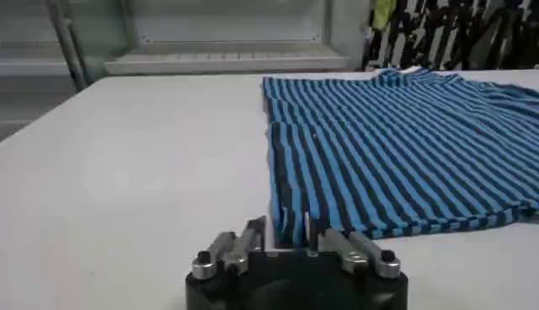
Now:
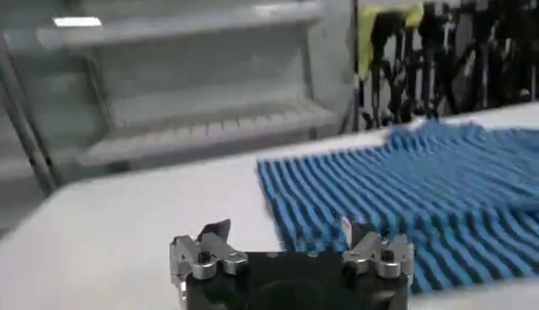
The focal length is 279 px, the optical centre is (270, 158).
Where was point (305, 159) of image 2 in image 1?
[302, 80]
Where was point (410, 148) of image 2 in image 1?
[393, 85]
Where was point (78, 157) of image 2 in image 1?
[106, 65]
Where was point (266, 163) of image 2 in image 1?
[270, 79]
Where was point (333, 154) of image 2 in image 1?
[327, 80]
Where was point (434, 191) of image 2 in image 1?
[395, 111]
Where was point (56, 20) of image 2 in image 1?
out of view
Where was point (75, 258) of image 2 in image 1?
[119, 116]
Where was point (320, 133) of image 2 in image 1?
hidden
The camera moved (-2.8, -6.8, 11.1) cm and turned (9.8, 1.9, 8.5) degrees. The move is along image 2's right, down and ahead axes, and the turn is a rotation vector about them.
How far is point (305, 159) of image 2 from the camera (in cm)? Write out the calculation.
Match in image 1: (302, 80)
Lens distortion: small
Without the rotation = (302, 80) rotated by (-9.8, -1.9, -8.5) degrees = (284, 127)
Disparity in y = 127 - 159 = -32 px
Pixels from centre = 127 - 158 = -31 px
Depth = (focal length × move down - pixels from centre × move ahead) / disparity = (279 × (-6.8) - (-31) × 11.1) / (-32) = (-1897.2 - (-344.1)) / (-32) = -1553.1 / (-32) = 48.5 cm
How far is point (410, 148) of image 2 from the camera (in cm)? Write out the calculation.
Match in image 1: (393, 85)
Lens distortion: small
Without the rotation = (393, 85) rotated by (-9.8, -1.9, -8.5) degrees = (370, 119)
Disparity in x = 370 - 410 = -40 px
Pixels from centre = 370 - 270 = 100 px
Depth = (focal length × move right - pixels from centre × move ahead) / disparity = (279 × (-2.8) - 100 × 11.1) / (-40) = (-781.2 - 1110) / (-40) = -1891.2 / (-40) = 47.3 cm
